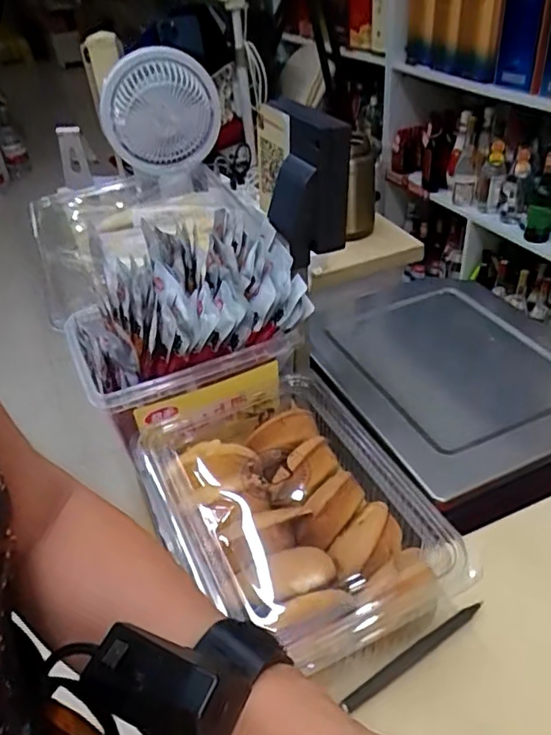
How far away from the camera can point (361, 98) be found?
2.47 m

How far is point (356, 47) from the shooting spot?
2334 mm

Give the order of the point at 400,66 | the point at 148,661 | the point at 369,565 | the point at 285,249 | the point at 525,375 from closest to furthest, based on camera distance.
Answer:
the point at 148,661 < the point at 369,565 < the point at 285,249 < the point at 525,375 < the point at 400,66

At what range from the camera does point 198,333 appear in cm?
48.7

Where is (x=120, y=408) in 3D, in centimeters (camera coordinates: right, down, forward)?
(-13.0, 3.4, 49.0)

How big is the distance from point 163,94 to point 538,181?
1.07 m

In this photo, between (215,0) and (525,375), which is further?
(215,0)

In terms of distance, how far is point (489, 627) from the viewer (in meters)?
0.43

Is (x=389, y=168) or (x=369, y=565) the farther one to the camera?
(x=389, y=168)

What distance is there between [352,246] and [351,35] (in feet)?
5.67

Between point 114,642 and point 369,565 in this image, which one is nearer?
point 114,642

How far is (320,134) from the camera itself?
525 millimetres

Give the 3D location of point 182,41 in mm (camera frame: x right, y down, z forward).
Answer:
(-164, -576, 1028)

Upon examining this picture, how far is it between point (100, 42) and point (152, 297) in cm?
69.7

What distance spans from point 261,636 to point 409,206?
7.032 feet

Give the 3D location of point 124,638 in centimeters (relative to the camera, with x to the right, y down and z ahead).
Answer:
(-6.7, 11.9, 25.7)

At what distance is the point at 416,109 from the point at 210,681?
83.00 inches

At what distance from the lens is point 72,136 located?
112.9 centimetres

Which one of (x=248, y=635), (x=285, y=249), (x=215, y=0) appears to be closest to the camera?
(x=248, y=635)

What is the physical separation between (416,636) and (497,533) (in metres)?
0.12

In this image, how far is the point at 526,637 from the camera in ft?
1.39

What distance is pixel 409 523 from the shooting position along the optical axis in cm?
40.6

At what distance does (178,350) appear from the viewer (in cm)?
49.3
